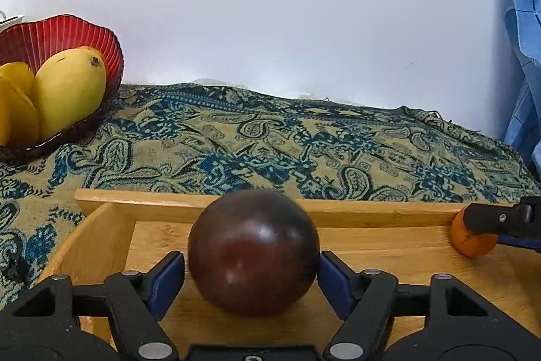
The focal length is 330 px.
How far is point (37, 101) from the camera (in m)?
0.26
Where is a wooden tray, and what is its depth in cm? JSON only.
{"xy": [127, 230], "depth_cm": 19.4}
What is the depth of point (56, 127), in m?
0.27
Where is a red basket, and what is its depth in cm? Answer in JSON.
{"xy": [32, 43], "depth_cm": 33.8}
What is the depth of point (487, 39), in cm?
47.7
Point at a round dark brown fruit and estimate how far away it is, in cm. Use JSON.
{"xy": [253, 244], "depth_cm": 12.3}
